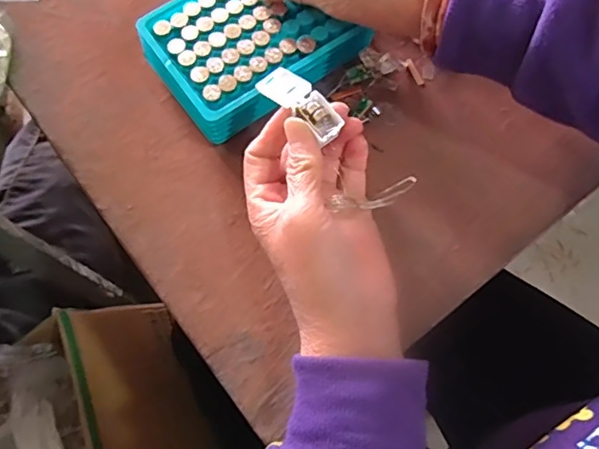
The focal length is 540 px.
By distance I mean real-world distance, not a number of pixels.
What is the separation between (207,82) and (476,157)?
180mm

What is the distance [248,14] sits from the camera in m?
0.351

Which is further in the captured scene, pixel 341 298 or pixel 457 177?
pixel 457 177

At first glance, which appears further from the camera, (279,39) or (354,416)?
(279,39)

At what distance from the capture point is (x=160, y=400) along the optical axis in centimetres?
59.6

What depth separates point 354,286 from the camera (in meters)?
0.277

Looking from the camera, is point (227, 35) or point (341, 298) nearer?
point (341, 298)

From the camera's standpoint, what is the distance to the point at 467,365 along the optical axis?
54.7 cm

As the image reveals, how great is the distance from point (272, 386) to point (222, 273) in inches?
2.92

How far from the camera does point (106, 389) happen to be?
548 mm

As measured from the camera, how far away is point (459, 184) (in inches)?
13.61

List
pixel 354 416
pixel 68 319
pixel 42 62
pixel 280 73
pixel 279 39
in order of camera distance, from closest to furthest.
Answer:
1. pixel 354 416
2. pixel 280 73
3. pixel 279 39
4. pixel 42 62
5. pixel 68 319

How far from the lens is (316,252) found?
0.270 metres

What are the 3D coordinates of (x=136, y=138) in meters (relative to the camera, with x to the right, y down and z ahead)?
(-0.111, -0.059, 0.365)

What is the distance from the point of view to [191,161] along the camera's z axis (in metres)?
0.356

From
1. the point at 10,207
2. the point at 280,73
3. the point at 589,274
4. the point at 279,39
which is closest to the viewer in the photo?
the point at 280,73

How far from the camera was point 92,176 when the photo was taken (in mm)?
357

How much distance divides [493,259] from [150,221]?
21.6cm

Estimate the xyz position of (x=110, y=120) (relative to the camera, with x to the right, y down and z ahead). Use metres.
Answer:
(-0.131, -0.072, 0.371)

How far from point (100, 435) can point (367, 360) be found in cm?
36.9

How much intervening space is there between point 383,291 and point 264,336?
0.252ft

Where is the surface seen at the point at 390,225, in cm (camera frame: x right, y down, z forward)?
(5.7, 0.1, 33.4)

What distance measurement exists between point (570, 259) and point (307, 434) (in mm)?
965
